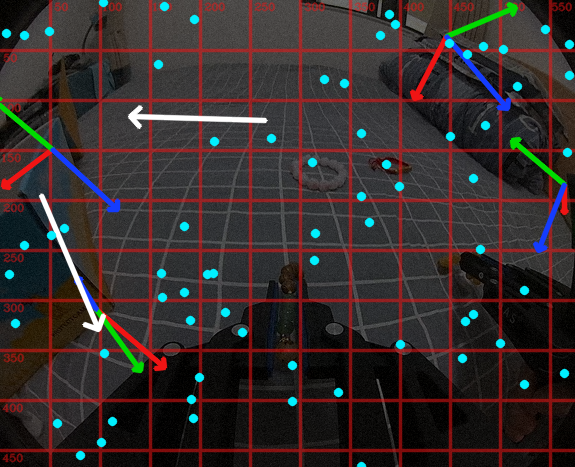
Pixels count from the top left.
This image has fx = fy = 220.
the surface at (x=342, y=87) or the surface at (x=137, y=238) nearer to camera surface at (x=137, y=238)
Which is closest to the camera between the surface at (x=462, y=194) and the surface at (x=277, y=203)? surface at (x=277, y=203)
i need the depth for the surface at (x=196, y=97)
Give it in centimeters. 57.1
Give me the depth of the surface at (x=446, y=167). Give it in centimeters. 34.6
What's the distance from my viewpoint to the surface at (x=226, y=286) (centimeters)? 14.9
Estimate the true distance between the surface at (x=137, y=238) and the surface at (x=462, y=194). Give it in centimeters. 45.3
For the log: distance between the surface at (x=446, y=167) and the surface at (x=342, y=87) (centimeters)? 62.3
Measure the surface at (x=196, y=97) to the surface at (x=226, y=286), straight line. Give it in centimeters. 69.0
